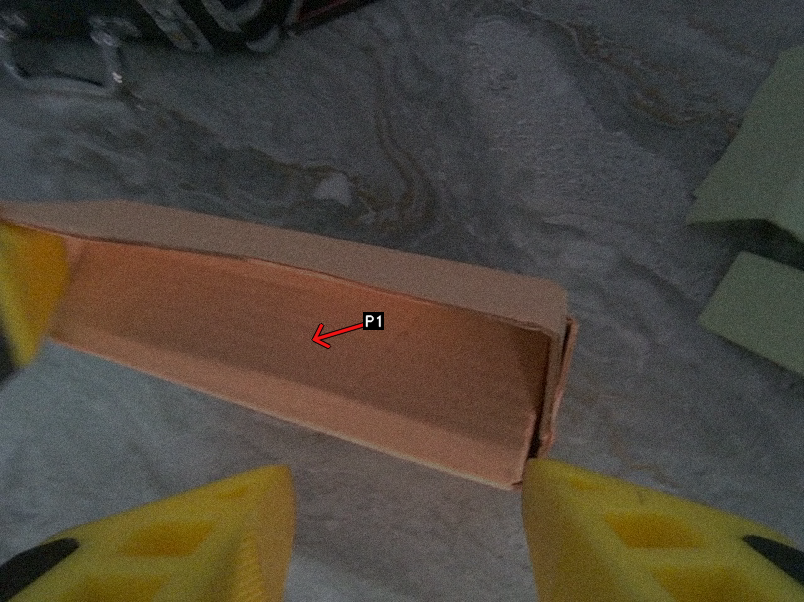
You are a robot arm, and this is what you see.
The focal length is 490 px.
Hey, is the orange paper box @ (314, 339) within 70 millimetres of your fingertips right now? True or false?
true
